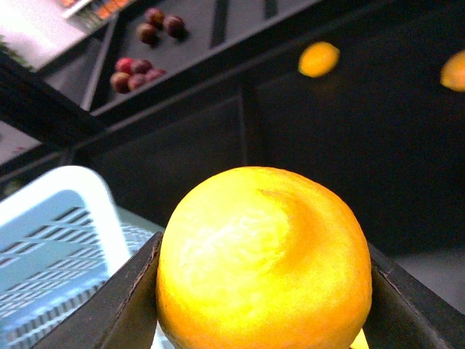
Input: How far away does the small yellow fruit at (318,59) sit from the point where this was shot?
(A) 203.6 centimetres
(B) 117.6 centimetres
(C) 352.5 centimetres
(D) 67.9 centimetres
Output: D
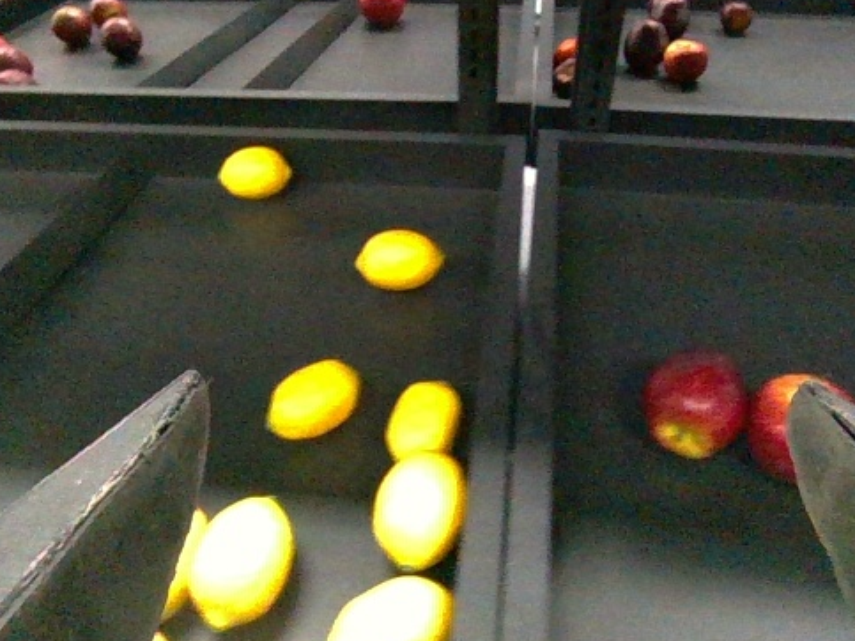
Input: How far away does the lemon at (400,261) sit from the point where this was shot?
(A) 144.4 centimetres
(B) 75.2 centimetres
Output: B
